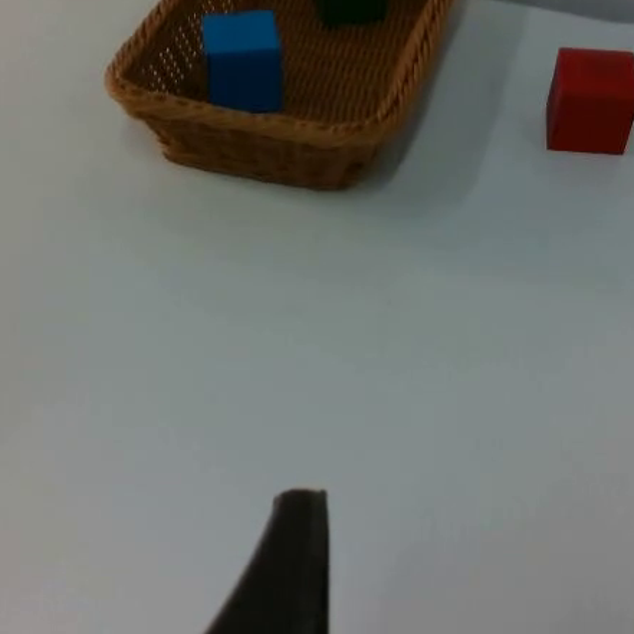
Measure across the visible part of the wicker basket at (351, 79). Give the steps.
True size ≈ 20.4 cm
Edge pixels: (109, 66), (427, 66)
Apparent size = 427 - 109 = 318 px
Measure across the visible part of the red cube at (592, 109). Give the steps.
True size ≈ 6.5 cm
Edge pixels: (590, 151), (595, 50)
Apparent size = √((595 - 590)² + (151 - 50)²) = 101 px
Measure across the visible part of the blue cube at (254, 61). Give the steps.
True size ≈ 4.9 cm
Edge pixels: (208, 66), (281, 59)
Apparent size = √((281 - 208)² + (66 - 59)²) = 73 px
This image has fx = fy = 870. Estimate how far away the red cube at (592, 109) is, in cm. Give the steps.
Distance = focal length × true size / apparent size = 870 × 6.5 / 101 = 56.0 cm
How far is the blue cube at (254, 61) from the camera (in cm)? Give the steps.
Distance = focal length × true size / apparent size = 870 × 4.9 / 73 = 58.4 cm
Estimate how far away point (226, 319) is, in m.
0.511
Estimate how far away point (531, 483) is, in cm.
43.4
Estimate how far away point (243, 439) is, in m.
0.456
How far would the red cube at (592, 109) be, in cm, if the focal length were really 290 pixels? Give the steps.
Distance = focal length × true size / apparent size = 290 × 6.5 / 101 = 18.7 cm
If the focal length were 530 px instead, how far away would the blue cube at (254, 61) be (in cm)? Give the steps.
Distance = focal length × true size / apparent size = 530 × 4.9 / 73 = 35.6 cm
